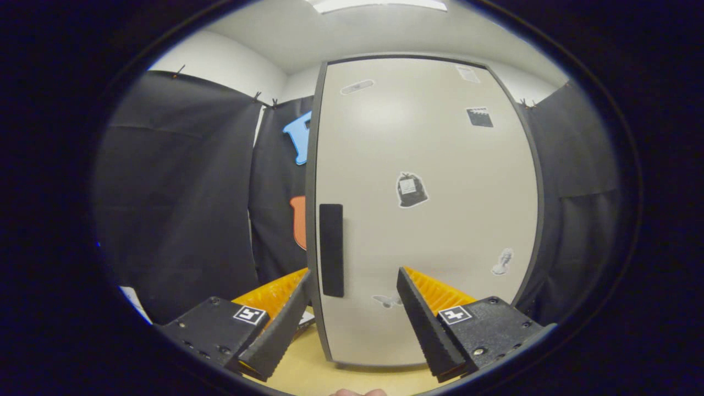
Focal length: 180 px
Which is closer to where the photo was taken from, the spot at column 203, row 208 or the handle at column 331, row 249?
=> The handle at column 331, row 249.
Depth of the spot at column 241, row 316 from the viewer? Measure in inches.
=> About 2.2 inches.
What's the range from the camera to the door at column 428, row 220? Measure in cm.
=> About 22.2 centimeters.
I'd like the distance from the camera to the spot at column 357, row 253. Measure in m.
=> About 0.249 meters.
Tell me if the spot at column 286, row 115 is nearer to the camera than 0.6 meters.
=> No.
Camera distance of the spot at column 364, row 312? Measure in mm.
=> About 243 millimeters.
